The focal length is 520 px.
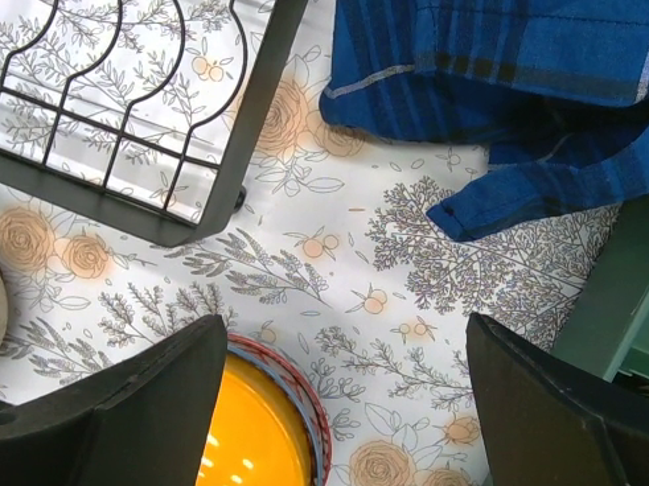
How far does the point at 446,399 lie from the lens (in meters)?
0.298

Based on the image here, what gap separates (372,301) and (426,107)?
11.4 cm

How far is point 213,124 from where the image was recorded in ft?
0.973

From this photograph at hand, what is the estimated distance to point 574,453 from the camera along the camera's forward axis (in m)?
0.076

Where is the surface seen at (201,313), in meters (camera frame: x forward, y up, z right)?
(0.313, -0.042, -0.073)

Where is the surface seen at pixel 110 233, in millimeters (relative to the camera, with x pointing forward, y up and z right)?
(314, 6, -127)

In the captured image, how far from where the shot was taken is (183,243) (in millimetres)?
234

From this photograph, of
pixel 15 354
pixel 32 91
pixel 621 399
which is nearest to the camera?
pixel 621 399

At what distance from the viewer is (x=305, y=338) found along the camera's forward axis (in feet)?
1.003

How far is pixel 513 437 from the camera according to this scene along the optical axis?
4.15 inches

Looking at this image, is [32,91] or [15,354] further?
[15,354]

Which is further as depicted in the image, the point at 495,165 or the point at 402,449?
the point at 402,449

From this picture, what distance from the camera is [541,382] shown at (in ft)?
0.298

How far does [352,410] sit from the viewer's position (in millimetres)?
308

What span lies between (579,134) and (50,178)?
26.4 cm

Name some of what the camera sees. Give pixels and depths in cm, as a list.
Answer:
- orange bowl [243,465]: 24.5 cm

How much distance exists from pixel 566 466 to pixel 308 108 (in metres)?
0.240

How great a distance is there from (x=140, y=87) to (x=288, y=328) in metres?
0.161
